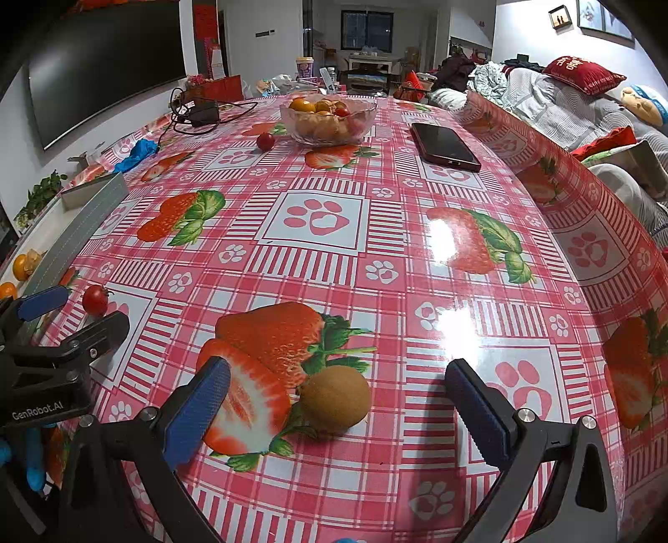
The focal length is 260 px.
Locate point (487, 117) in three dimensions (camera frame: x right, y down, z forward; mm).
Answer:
(302, -337, 370)

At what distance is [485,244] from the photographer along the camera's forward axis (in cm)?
17.2

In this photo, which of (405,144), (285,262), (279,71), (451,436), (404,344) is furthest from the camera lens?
(279,71)

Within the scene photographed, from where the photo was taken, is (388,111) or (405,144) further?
(388,111)

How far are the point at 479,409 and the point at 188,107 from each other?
836 millimetres

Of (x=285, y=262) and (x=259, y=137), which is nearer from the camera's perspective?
(x=285, y=262)

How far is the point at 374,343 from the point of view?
0.402 feet

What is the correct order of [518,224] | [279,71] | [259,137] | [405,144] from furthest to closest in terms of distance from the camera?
[279,71], [405,144], [259,137], [518,224]

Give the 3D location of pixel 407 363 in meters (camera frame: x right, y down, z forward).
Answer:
(0.034, 0.037, 0.116)

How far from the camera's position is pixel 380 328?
0.13m

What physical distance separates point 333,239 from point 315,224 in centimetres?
2.0

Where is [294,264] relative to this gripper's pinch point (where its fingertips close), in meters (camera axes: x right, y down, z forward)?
(-0.027, -0.049, 0.025)

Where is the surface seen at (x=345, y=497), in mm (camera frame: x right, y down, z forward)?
(3, 84, 77)

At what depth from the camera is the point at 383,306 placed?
0.14 metres

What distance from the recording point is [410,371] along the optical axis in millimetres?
113

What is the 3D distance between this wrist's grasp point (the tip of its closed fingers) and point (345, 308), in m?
0.03

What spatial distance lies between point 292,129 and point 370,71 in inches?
33.35

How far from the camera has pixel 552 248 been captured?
17.2 cm

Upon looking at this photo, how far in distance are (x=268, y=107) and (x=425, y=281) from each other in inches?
22.04

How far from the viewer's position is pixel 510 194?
0.23 meters

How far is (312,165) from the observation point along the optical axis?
9.65 inches

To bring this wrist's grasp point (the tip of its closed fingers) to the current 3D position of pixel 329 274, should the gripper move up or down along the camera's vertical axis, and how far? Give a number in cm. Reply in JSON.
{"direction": "up", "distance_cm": 4.3}

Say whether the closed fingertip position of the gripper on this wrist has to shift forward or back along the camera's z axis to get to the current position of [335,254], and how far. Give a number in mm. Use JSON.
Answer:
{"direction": "forward", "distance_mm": 32}

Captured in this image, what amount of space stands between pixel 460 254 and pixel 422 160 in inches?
6.42

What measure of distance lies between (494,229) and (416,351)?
5.44 inches

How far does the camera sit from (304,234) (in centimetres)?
17.2

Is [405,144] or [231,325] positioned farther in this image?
[405,144]
